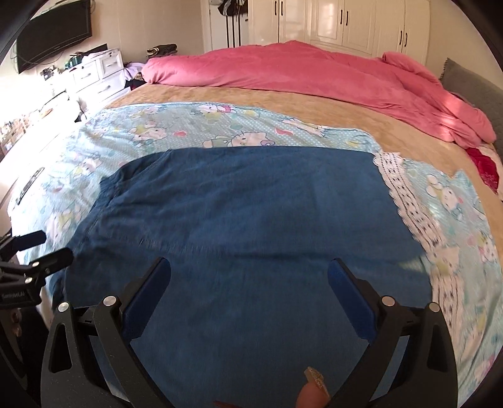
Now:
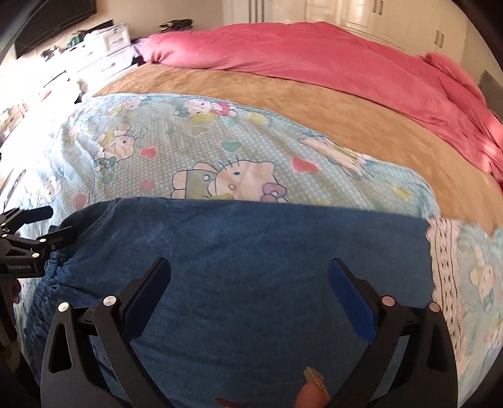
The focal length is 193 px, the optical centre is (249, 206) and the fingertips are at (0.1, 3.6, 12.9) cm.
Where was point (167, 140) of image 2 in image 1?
[191, 127]
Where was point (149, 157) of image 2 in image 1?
[181, 136]
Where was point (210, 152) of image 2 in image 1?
[224, 130]
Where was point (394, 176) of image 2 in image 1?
[345, 135]
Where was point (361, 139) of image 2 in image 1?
[322, 120]
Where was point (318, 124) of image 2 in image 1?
[291, 113]
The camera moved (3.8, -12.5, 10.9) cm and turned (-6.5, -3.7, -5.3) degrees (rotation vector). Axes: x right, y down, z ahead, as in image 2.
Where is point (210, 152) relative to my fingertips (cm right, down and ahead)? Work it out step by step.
In image 1: (224, 130)
Lens distortion: too large to triangulate
Depth by eye ≈ 23.5 cm
Right of the camera ≈ -5.0 cm
Down from the camera ≈ -6.9 cm
From the fingertips = (right, down, depth) - fingertips = (-5.0, -6.9, 23.5) - (0.1, 3.6, 12.9) = (-5.1, -10.5, 10.6) cm
Between the fingers? no
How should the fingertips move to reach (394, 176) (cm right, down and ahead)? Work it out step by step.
In image 1: (345, 135)
Lens distortion: too large to triangulate
Depth by eye ≈ 20.4 cm
Right of the camera ≈ 19.5 cm
Down from the camera ≈ -4.1 cm
From the fingertips = (right, down, depth) - fingertips = (19.5, -4.1, 20.4) - (0.1, 3.6, 12.9) = (19.4, -7.7, 7.5) cm
Between the fingers? no
